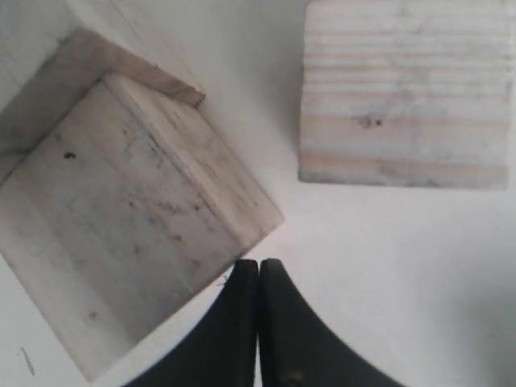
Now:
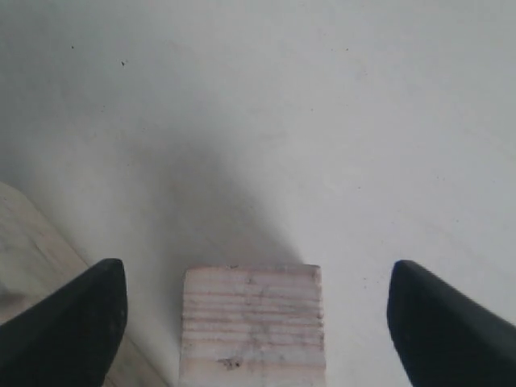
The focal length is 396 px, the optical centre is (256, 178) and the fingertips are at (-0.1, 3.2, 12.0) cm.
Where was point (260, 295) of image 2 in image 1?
[417, 31]
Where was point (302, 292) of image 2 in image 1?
[484, 24]
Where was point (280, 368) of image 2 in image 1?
[440, 125]
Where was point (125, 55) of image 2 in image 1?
out of view
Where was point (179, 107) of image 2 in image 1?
out of view
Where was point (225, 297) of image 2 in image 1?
[365, 37]
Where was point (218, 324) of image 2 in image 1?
[353, 73]
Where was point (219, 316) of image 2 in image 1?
[355, 62]
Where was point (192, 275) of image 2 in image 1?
[317, 9]
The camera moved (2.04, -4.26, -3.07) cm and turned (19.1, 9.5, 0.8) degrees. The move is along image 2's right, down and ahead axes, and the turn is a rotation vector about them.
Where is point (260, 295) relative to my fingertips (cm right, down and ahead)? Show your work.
In image 1: (417, 31)
Lens distortion: small
With the camera's turn undone = (417, 31) rotated by (-19.1, -9.5, -0.8) degrees = (336, 171)
Disparity in y = 171 - 295 = -124 px
Pixels from centre = 171 - 178 = -7 px
Depth = (focal length * move down - pixels from centre * move ahead) / disparity = (396 * (-4.26) - (-7) * (-3.07)) / (-124) = (-1686.96 - 21.49) / (-124) = -1708.45 / (-124) = 13.8 cm
Right of the camera = (x - centre x) * depth / focal length = (260 - 256) * 13.8 / 396 = 0.1 cm
Down from the camera = (y - centre y) * depth / focal length = (295 - 178) * 13.8 / 396 = 4.1 cm
Offset = (right, down, depth) - fingertips = (0.1, 4.1, 13.8) - (-0.1, 3.2, 12.0) = (0.2, 0.9, 1.8) cm
Between the fingers? maybe
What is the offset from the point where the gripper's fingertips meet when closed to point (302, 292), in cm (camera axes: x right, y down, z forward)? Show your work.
In image 1: (484, 24)
Lens distortion: small
With the camera's turn undone = (484, 24) rotated by (-19.1, -9.5, -0.8) degrees = (391, 167)
Disparity in y = 167 - 292 = -125 px
Pixels from centre = 167 - 178 = -11 px
Depth = (focal length * move down - pixels from centre * move ahead) / disparity = (396 * (-4.26) - (-11) * (-3.07)) / (-125) = (-1686.96 - 33.77) / (-125) = -1720.73 / (-125) = 13.8 cm
Right of the camera = (x - centre x) * depth / focal length = (302 - 256) * 13.8 / 396 = 1.6 cm
Down from the camera = (y - centre y) * depth / focal length = (292 - 178) * 13.8 / 396 = 4.0 cm
Offset = (right, down, depth) - fingertips = (1.6, 4.0, 13.8) - (-0.1, 3.2, 12.0) = (1.7, 0.8, 1.8) cm
Between the fingers? maybe
